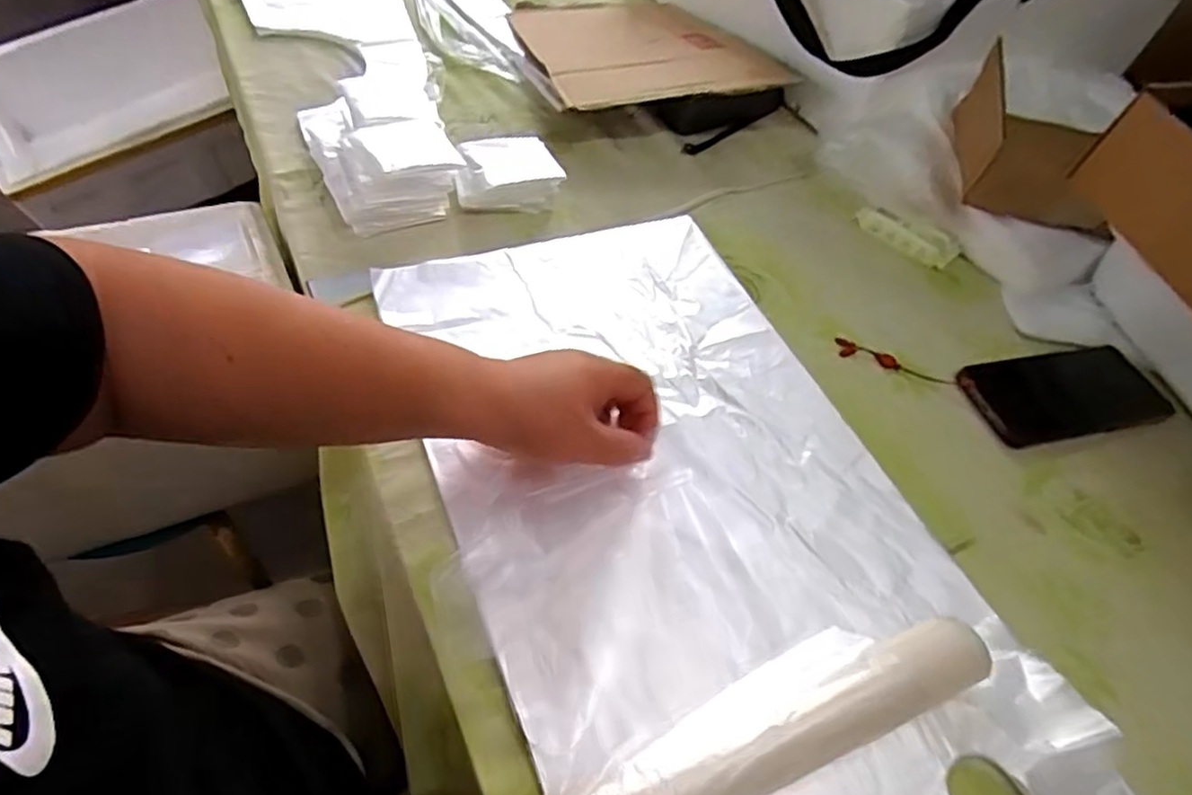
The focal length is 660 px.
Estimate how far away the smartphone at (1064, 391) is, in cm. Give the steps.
Edges: (956, 376), (1174, 413)
True span across the view ~ 18.1 cm
Apparent span = sqrt((1174 - 956)**2 + (413 - 376)**2) = 221 px
Depth = focal length * true span / apparent span = 660 * 18.1 / 221 = 54.1 cm
